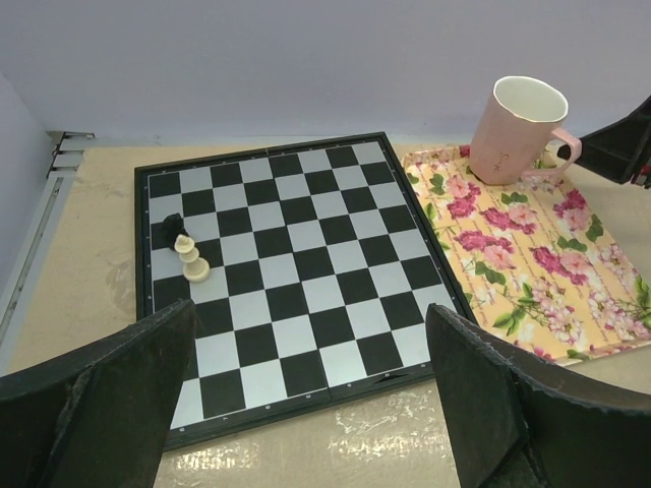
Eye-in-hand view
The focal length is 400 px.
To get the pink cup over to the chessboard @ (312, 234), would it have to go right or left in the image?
left
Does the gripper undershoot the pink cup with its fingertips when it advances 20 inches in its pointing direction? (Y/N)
N
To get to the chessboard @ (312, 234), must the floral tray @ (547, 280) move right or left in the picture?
left
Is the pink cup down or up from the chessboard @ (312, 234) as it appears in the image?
up
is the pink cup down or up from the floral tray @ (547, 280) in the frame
up
